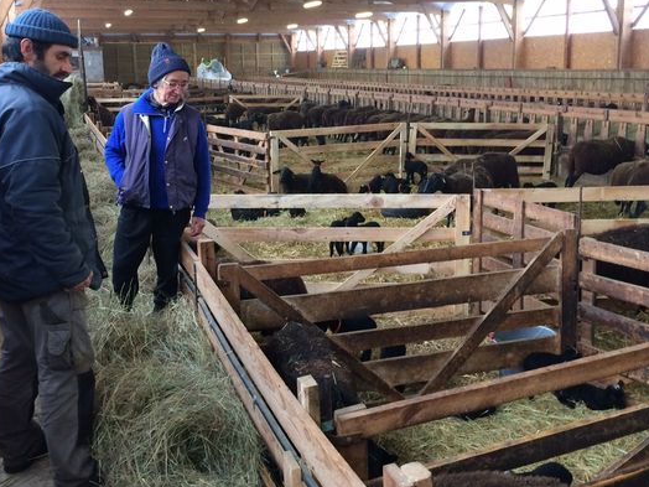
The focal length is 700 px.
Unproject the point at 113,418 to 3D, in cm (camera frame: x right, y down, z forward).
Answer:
(-117, 97, 388)

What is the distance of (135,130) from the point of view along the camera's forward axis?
4.87m

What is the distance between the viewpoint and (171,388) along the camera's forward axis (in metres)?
3.95

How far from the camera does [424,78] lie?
35.6m

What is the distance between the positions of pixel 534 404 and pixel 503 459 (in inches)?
92.0

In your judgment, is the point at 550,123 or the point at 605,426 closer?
the point at 605,426

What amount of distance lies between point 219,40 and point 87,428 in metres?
54.8

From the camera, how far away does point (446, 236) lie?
6.73 metres

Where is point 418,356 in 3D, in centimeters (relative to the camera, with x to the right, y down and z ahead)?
(66, 80, 495)

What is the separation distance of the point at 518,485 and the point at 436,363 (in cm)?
237

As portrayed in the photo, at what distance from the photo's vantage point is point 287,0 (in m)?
26.1

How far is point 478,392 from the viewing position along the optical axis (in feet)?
9.66

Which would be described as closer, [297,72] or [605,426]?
[605,426]

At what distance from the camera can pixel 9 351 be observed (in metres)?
3.80

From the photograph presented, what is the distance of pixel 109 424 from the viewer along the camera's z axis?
12.8 feet

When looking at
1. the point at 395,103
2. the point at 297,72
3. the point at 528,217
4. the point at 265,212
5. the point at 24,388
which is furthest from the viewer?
the point at 297,72

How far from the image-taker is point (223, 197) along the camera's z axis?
6839mm

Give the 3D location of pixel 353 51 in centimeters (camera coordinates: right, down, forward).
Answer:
(199, -1310, 4772)

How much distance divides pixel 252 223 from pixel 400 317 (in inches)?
182

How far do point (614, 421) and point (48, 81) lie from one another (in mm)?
2998

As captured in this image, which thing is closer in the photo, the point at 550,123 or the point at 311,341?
the point at 311,341

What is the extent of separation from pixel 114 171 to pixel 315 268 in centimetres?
162

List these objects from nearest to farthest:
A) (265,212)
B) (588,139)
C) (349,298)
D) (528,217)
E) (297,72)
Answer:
(349,298)
(528,217)
(265,212)
(588,139)
(297,72)
